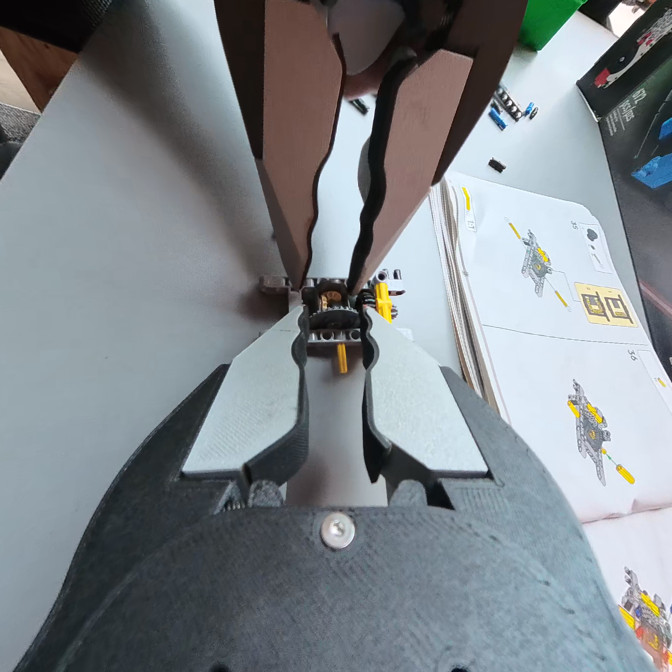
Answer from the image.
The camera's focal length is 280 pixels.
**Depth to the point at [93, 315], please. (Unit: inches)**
5.2 in.

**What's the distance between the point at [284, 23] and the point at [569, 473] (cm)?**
24.7 cm.

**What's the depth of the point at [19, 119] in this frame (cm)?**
81.6 cm.

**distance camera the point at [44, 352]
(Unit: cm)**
12.3 cm.

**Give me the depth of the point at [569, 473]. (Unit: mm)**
168 mm.

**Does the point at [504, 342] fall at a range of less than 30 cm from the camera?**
Yes.

